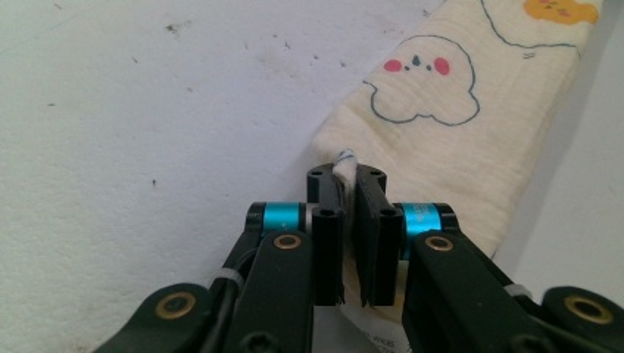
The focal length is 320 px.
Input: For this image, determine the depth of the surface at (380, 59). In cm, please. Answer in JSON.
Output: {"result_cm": 16.9}
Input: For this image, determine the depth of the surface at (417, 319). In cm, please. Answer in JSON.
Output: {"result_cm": 7.1}
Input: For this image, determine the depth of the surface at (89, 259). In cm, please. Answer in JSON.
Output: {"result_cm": 10.6}
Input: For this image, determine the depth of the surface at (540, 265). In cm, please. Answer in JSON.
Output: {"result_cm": 12.3}
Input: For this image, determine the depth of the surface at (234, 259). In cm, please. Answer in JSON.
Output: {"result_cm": 7.2}
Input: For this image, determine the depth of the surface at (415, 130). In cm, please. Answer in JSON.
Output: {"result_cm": 12.4}
